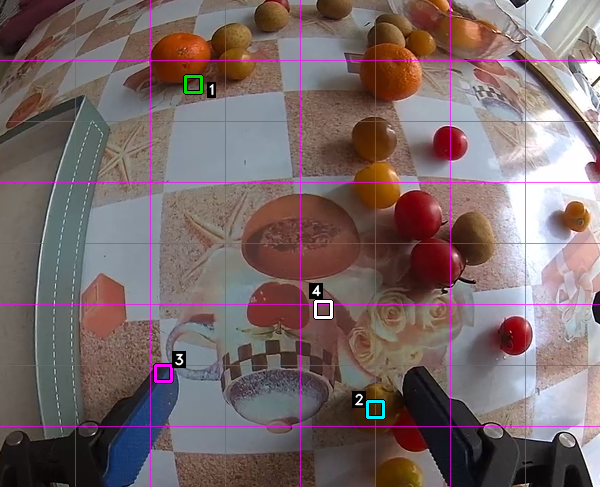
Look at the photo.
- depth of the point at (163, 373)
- The camera sees the point at (163, 373) at a depth of 9.6 cm.
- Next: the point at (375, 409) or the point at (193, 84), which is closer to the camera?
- Depth-wise, of the point at (375, 409) and the point at (193, 84), the nearer is the point at (375, 409).
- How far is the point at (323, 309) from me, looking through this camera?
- The z-distance from the camera to the point at (323, 309) is 12.3 cm.
